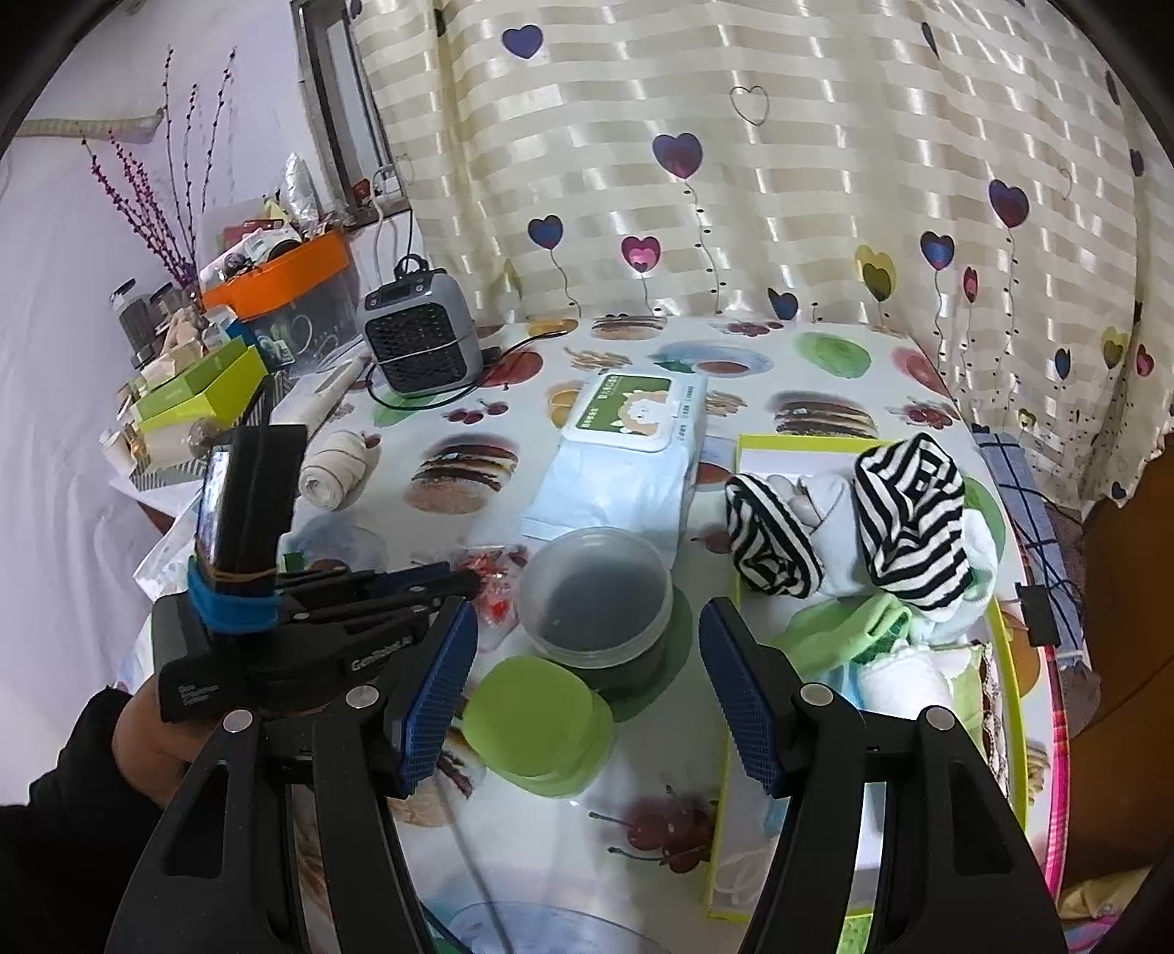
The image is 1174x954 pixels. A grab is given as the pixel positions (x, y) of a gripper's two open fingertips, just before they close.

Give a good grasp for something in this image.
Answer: [[467, 691], [632, 793]]

